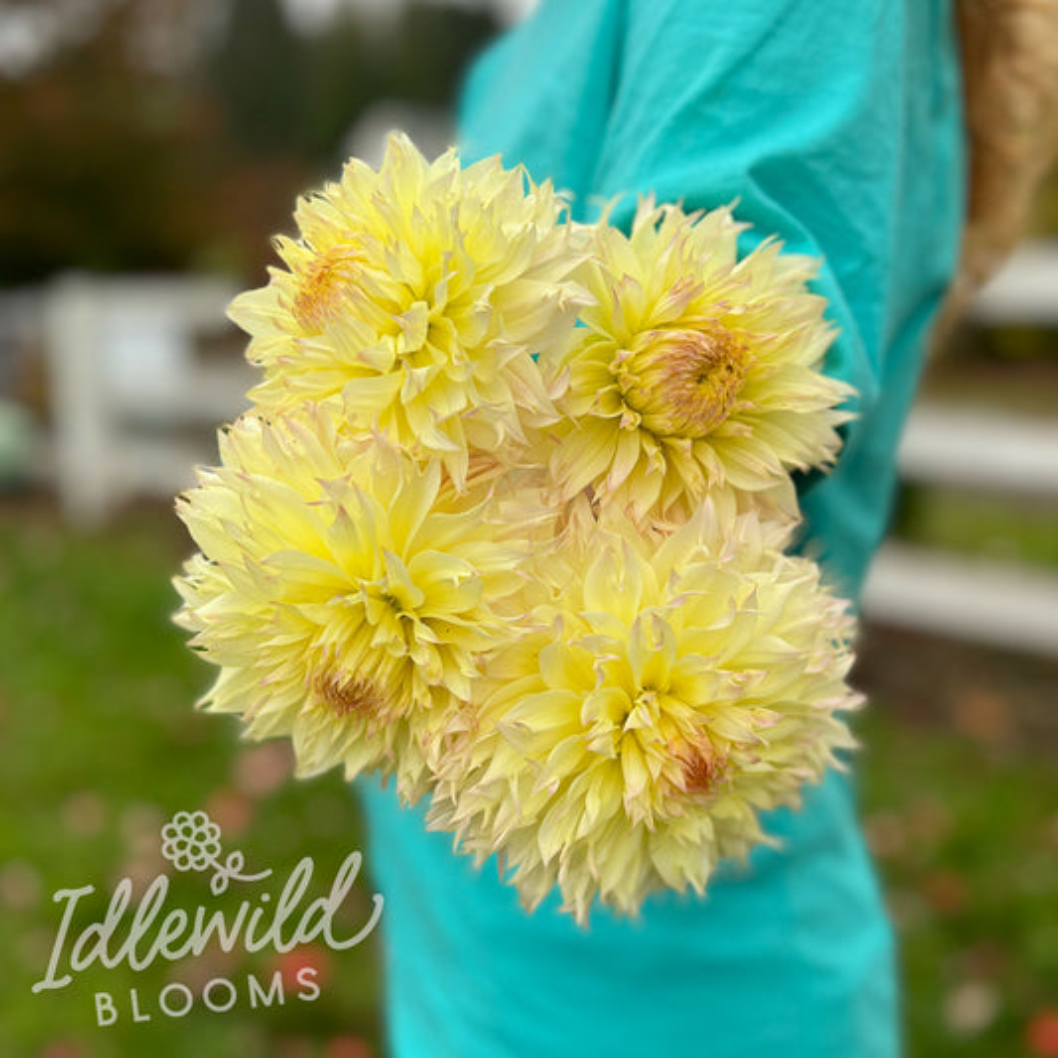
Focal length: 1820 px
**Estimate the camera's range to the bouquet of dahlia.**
74.0 centimetres

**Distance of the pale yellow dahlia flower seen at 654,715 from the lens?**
72.9 centimetres

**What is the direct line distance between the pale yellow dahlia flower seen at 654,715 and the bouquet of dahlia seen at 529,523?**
9.3 centimetres

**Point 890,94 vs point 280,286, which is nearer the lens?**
point 280,286

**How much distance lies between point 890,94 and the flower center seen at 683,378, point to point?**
22.2 centimetres

